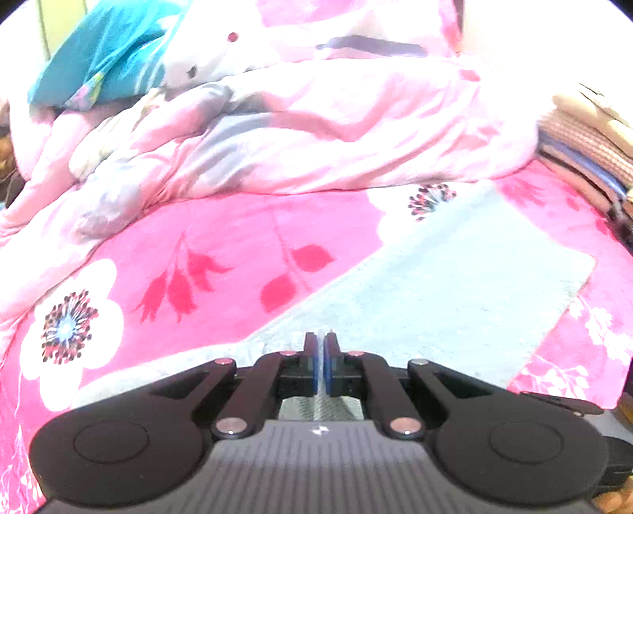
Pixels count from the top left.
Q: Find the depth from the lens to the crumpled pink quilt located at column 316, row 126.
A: Approximately 18.2 in.
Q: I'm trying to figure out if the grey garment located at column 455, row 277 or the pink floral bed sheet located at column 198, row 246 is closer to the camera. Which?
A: The grey garment is nearer the lens.
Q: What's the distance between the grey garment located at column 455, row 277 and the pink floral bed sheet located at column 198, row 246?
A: ~13.8 in
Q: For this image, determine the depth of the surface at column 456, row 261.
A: About 13.8 in from the camera.
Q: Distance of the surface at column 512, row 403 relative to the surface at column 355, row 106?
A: 19.9 in
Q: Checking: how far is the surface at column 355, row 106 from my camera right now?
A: The depth is 17.9 in.
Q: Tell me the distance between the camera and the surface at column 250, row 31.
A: 15.4 in, roughly.
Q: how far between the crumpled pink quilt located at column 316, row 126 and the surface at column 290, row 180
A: 4.4 in or so.
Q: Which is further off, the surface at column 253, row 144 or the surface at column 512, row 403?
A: The surface at column 253, row 144 lies farther out.
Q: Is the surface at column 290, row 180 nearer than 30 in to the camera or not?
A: Yes
